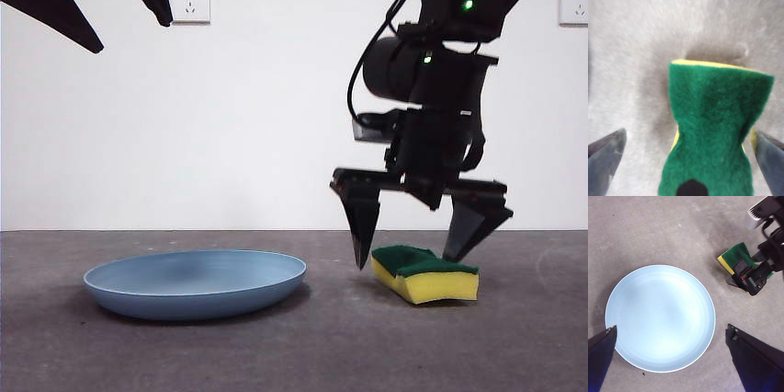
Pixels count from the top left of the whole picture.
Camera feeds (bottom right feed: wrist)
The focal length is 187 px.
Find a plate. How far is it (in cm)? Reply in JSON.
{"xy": [671, 326], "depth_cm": 36.0}
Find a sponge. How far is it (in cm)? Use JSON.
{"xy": [737, 255], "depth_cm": 40.5}
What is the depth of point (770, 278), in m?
0.441
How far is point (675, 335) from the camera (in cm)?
35.5
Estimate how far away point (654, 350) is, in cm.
34.1
